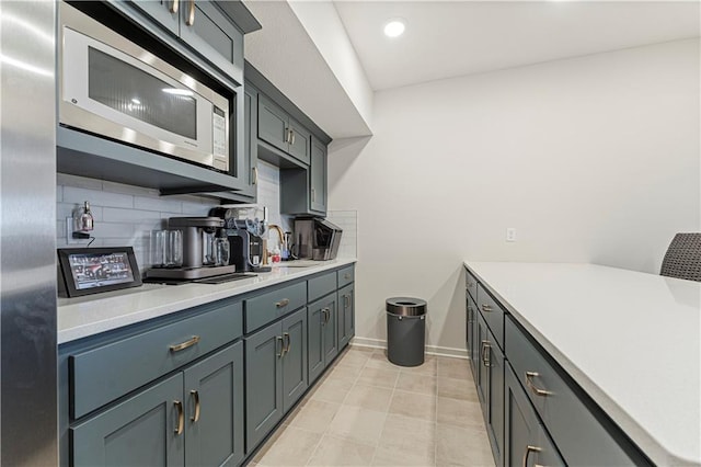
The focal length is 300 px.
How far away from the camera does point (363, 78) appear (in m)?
2.69

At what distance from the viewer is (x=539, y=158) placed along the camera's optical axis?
8.64 ft

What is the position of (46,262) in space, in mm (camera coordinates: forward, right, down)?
(564, -565, 54)

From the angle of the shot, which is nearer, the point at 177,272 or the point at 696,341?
the point at 696,341

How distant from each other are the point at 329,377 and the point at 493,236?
1.87 meters

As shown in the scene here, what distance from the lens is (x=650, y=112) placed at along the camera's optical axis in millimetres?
2398

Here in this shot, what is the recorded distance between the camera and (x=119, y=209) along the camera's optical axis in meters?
1.44

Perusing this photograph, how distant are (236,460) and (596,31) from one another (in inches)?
138

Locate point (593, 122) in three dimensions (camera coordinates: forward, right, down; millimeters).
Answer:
(2508, 2003, -918)

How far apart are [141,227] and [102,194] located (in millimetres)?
238

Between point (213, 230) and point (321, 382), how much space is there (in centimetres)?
141

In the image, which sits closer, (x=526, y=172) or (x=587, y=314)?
(x=587, y=314)

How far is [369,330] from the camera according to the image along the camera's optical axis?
311cm

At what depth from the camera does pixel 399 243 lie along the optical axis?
302 cm

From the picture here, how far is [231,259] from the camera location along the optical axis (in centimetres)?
188

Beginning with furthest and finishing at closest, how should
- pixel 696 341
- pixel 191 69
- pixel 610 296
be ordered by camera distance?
pixel 191 69, pixel 610 296, pixel 696 341

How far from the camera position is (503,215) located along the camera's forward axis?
272 centimetres

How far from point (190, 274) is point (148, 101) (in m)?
0.76

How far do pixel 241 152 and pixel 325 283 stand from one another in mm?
1169

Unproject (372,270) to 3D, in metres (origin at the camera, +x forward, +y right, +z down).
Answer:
(3.11, 0.23, 0.38)

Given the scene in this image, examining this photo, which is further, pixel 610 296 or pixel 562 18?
pixel 562 18

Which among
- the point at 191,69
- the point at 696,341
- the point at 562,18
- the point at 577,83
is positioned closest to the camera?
the point at 696,341

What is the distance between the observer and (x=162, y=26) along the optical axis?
1.11m
